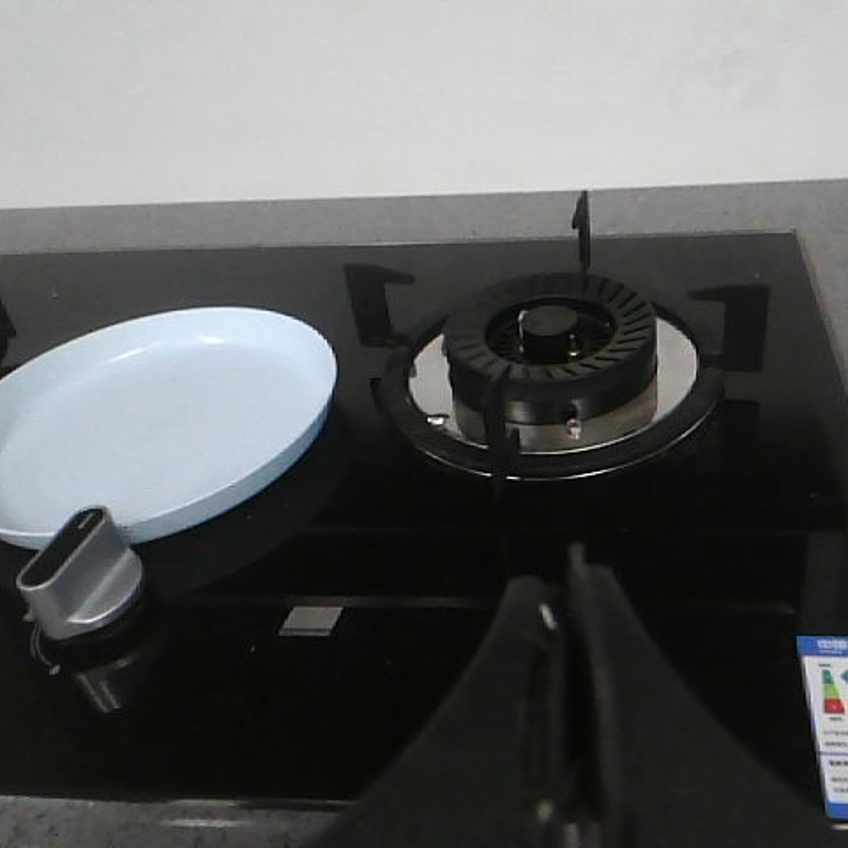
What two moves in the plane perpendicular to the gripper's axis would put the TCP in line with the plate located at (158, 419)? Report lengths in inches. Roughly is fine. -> 8 to the left, then 4 down
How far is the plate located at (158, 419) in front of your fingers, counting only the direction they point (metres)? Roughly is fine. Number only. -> 0.32
